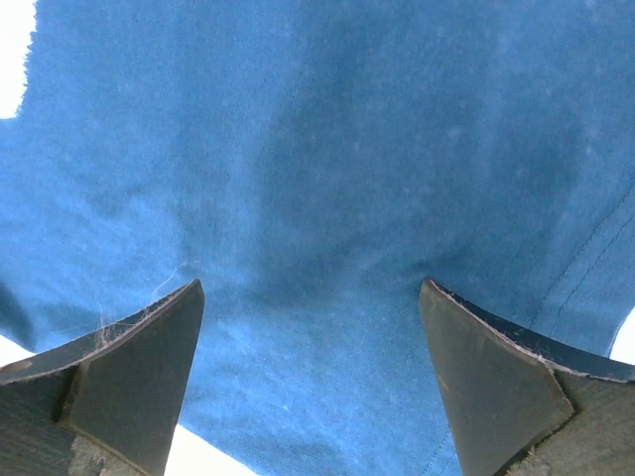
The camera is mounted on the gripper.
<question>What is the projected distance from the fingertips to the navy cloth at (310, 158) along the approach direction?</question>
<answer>Still 0.040 m.</answer>
